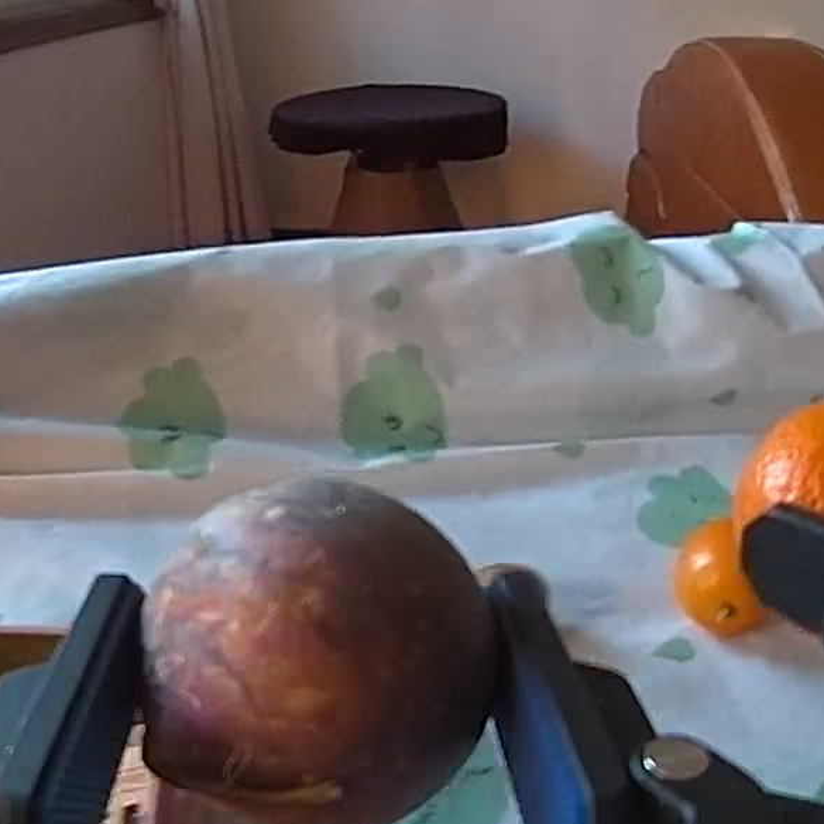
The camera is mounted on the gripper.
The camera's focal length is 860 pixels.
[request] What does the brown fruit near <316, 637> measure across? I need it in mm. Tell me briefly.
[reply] A gripper closing on the brown fruit near <316, 637> needs an opening of about 44 mm.
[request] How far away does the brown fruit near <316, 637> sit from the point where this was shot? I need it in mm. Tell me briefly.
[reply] Looking through the camera, the brown fruit near <316, 637> is about 91 mm away.
